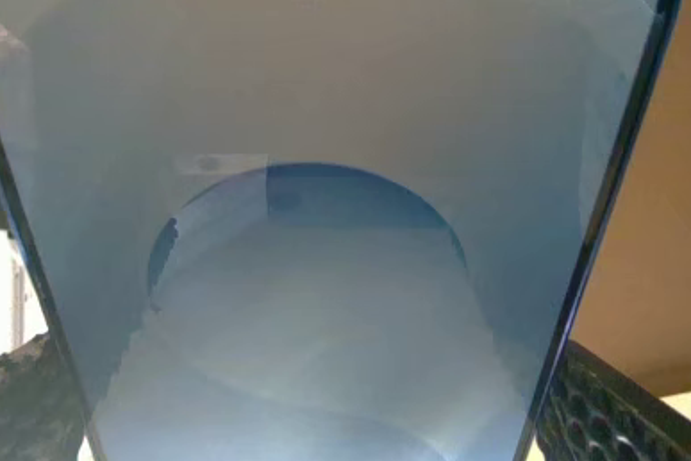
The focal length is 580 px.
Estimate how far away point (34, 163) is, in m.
0.068
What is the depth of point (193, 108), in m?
0.065
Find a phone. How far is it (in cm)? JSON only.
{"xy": [308, 97], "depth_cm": 6.5}
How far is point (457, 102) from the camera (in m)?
0.065
